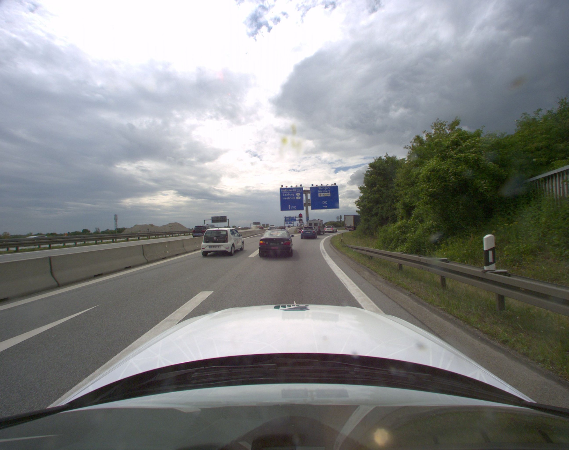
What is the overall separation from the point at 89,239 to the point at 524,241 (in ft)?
94.8

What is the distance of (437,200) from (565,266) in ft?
16.8

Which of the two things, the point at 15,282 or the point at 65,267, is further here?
the point at 65,267

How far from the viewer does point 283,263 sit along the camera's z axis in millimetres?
9092

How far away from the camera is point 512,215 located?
26.3 feet

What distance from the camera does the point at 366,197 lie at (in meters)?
22.3

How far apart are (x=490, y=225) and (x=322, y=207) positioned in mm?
43882

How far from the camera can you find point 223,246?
392 inches

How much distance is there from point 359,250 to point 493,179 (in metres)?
6.04

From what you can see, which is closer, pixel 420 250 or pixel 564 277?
pixel 564 277

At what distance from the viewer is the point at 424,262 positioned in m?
5.09

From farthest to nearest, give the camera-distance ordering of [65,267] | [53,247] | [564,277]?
[53,247]
[65,267]
[564,277]

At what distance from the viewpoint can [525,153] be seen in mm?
9365

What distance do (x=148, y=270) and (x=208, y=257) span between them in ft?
10.5

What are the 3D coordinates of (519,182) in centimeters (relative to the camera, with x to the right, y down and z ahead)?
(965, -171, 891)

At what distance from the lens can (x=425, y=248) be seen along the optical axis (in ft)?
32.8

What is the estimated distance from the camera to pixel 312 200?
171 feet

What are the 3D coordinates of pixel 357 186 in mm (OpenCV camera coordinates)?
(8216, -4306, 25164)

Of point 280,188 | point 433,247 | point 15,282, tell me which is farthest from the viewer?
point 280,188

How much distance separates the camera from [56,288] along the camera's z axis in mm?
5513

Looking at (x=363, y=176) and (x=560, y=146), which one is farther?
(x=363, y=176)

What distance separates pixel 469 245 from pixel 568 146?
5.74 m

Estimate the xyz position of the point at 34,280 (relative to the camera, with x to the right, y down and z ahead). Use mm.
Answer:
(-6288, 1372, 5269)
